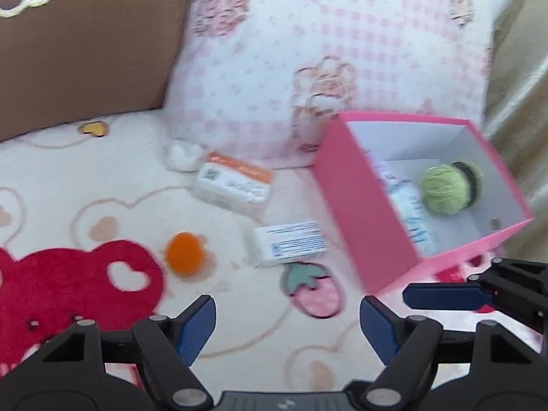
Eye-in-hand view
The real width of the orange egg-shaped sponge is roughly 4.0cm.
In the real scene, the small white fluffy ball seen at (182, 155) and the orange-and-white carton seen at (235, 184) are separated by 7.7cm, point to point.
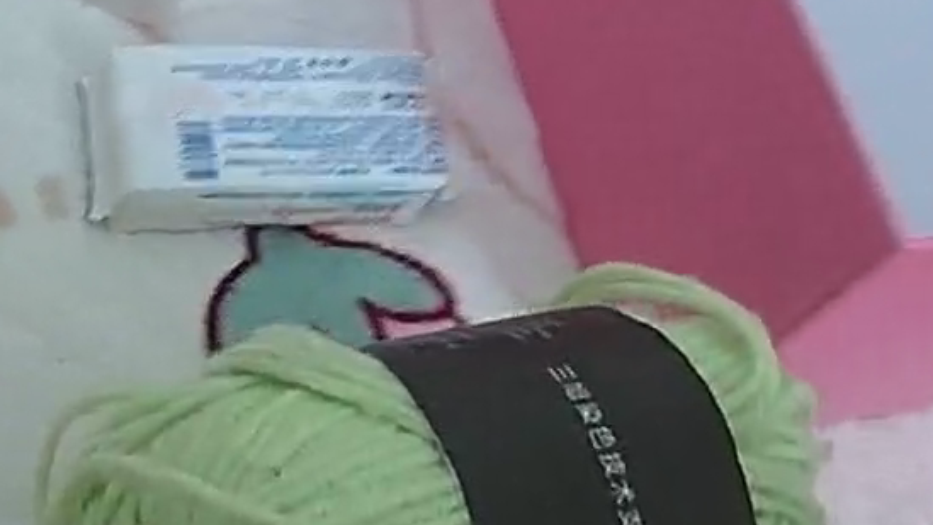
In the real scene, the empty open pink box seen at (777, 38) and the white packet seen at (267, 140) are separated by 11.8cm, point to point.
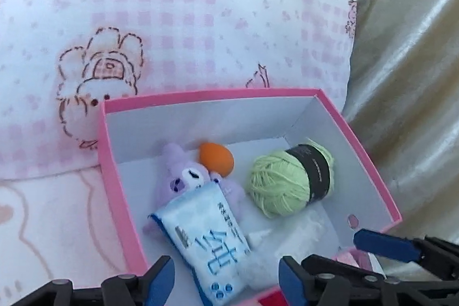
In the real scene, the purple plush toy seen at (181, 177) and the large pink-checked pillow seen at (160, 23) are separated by 17.4cm, point to point.
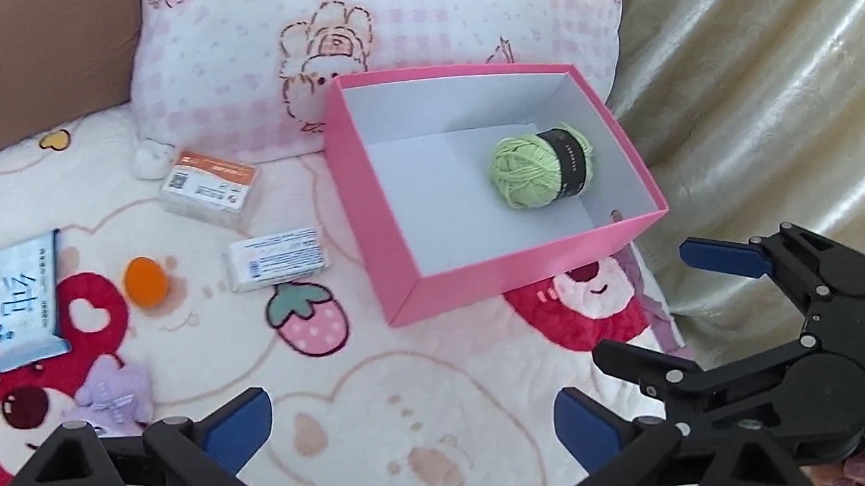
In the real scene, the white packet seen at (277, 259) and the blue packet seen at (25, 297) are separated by 24.0cm, point to point.
